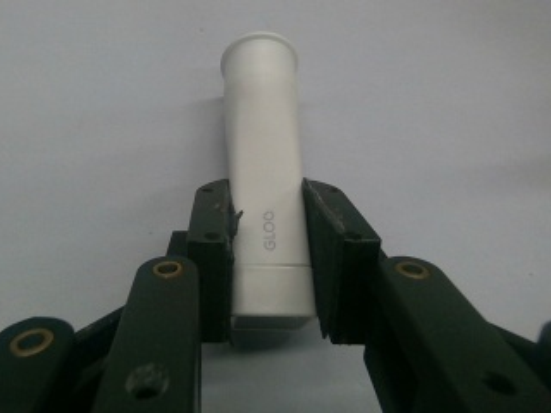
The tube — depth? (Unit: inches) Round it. 3 inches.
